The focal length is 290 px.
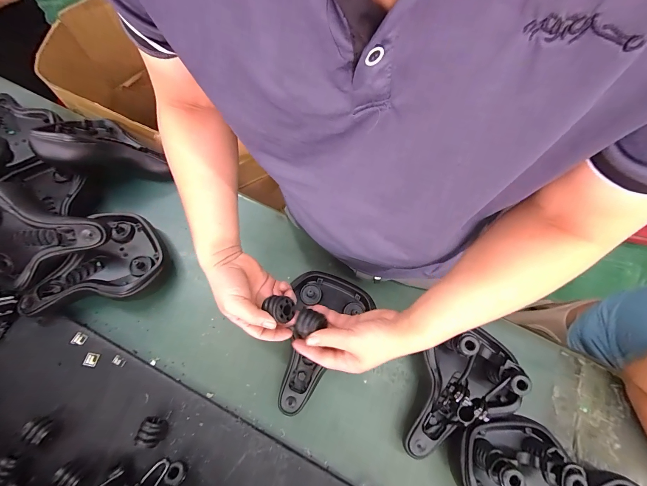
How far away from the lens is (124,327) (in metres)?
0.566

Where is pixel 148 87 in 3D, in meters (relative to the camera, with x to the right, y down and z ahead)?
(-0.713, -0.633, 1.175)

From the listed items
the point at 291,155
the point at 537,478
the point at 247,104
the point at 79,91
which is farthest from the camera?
the point at 79,91

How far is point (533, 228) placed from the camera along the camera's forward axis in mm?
290

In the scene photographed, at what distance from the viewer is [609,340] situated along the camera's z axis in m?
0.735

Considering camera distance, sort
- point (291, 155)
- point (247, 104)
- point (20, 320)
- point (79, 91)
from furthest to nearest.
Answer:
point (79, 91)
point (20, 320)
point (291, 155)
point (247, 104)

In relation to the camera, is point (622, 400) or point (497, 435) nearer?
point (497, 435)

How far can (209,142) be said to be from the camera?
0.378 m

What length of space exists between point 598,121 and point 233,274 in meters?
0.382

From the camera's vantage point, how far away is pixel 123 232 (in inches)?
22.92

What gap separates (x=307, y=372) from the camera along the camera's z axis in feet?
1.700

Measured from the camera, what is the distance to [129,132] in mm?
676

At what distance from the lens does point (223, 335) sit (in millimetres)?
575

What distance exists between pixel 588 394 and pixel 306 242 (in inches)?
25.38

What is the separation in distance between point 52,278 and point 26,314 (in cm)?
7.1

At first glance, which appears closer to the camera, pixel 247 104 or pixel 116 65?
pixel 247 104

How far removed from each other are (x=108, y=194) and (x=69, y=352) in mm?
321

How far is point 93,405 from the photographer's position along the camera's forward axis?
49.8cm

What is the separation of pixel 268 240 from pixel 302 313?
28.0 centimetres

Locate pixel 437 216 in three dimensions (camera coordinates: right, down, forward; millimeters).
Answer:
(105, -25, 268)

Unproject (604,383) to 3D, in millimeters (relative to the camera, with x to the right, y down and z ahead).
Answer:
(570, 284, 585)
